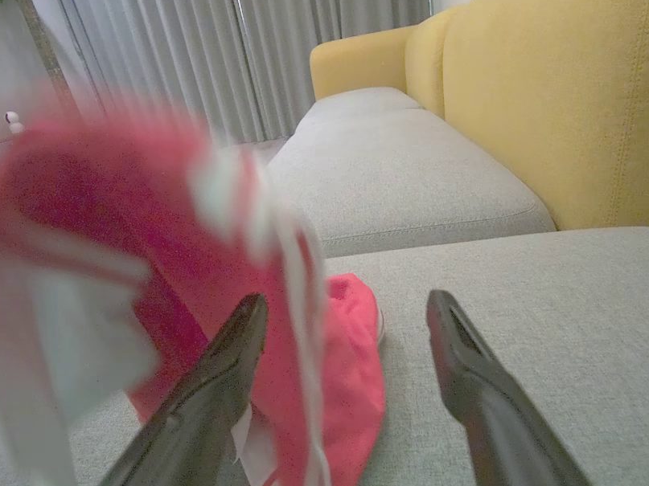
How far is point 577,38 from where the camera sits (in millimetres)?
517

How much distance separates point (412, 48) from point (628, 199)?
1.90m

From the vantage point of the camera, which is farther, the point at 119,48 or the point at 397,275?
the point at 119,48

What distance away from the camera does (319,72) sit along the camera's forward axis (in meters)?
2.71

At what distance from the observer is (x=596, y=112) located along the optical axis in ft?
1.61

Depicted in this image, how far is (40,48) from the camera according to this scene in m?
2.91

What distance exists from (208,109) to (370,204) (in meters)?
3.40

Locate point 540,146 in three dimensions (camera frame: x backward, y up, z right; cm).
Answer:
(-64.4, 15.8, 35.3)

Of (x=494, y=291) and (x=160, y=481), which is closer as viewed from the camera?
(x=160, y=481)

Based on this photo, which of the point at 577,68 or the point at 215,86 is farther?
the point at 215,86

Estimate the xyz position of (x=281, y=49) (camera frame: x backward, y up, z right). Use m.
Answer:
(-3.407, 1.596, -0.355)

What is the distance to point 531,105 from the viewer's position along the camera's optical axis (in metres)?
0.67

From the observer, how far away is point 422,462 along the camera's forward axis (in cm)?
19.0

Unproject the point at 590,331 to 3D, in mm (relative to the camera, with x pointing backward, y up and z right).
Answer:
(-254, -59, 180)

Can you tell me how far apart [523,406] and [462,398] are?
1.3cm

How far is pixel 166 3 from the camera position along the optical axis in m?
3.34

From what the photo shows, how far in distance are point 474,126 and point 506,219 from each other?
573 millimetres

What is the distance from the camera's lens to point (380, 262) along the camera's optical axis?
40.4cm

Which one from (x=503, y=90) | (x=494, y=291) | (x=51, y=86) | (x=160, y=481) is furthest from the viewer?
(x=51, y=86)

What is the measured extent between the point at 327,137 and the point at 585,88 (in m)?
0.74

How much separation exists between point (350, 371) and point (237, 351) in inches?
5.18

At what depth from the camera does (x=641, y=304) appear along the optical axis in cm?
27.3

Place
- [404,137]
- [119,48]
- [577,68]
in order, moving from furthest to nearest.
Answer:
[119,48] > [404,137] > [577,68]
